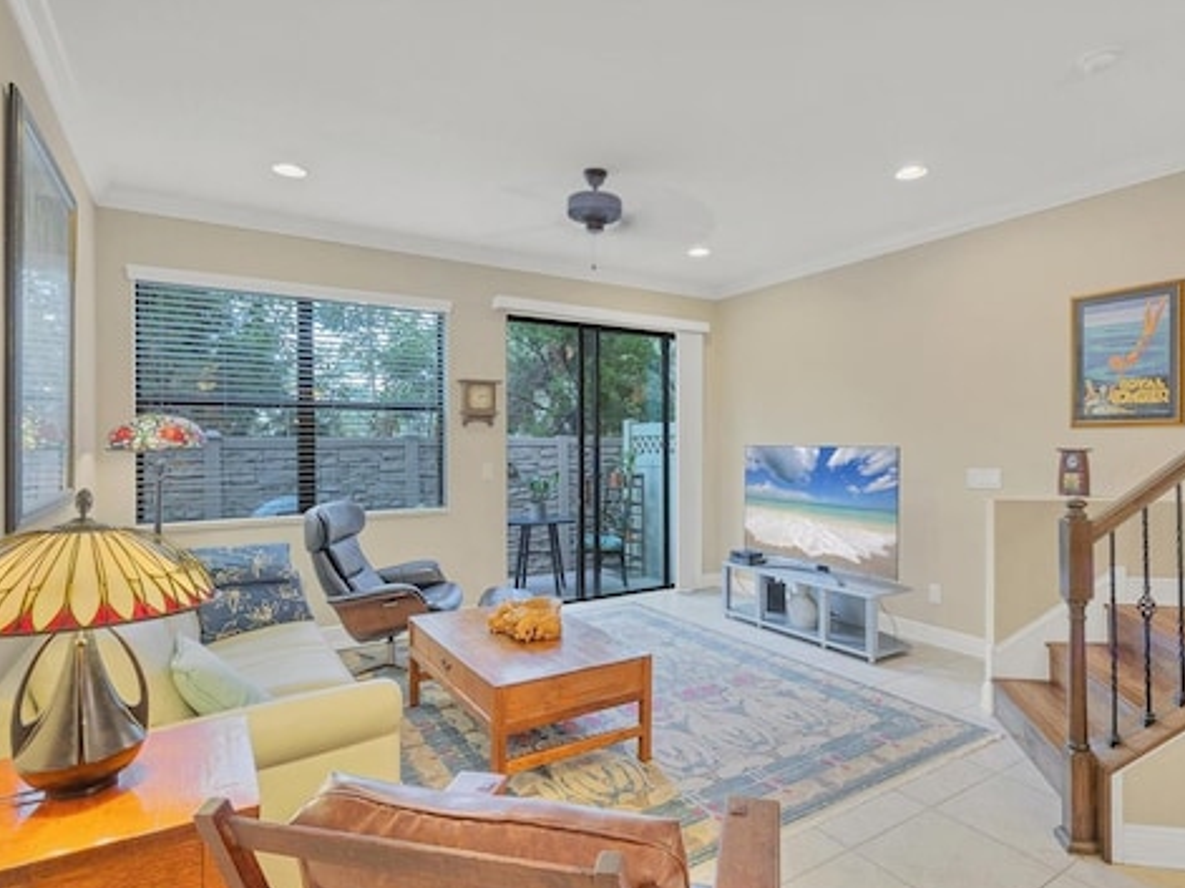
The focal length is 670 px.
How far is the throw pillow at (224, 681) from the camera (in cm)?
189.4
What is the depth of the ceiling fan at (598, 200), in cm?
341.8
